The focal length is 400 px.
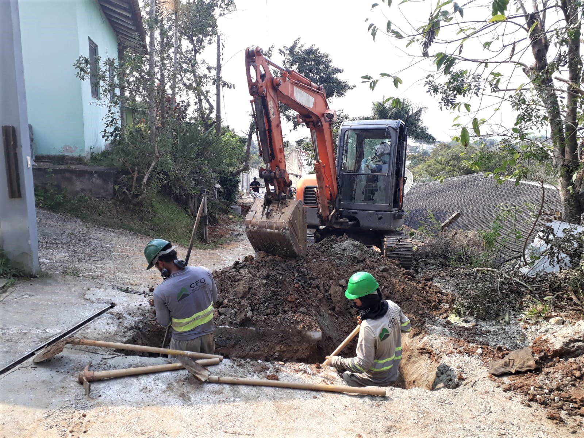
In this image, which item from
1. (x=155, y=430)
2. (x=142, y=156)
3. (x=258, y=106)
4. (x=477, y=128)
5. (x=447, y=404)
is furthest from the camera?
(x=142, y=156)

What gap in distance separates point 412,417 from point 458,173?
89.2 ft

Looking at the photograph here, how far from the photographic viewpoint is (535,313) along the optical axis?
5.00 meters

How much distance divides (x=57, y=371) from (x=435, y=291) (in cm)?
572

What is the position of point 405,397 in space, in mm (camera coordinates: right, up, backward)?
(1012, -1590, -3527)

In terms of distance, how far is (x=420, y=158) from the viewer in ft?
141

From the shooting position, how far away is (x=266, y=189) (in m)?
6.44

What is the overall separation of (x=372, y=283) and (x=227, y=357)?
88.4 inches

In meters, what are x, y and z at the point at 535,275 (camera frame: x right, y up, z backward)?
(3.54, -0.81, -5.77)

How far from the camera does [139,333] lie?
4957 mm

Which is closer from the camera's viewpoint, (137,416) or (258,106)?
(137,416)

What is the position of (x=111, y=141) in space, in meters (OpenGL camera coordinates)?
(-5.00, 2.16, -11.02)

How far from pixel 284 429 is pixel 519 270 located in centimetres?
470

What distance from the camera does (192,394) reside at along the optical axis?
3.36m

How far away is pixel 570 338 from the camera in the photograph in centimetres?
396

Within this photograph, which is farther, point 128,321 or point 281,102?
point 281,102

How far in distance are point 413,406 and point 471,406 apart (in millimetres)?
529

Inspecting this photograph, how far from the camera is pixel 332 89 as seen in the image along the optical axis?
20.8 m

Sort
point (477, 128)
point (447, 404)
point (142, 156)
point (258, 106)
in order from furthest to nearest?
point (142, 156)
point (258, 106)
point (477, 128)
point (447, 404)

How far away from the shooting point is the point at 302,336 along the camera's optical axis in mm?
4934

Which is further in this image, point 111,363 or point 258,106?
point 258,106

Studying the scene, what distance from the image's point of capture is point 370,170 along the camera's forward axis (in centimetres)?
855

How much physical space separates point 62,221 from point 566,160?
10.2 metres
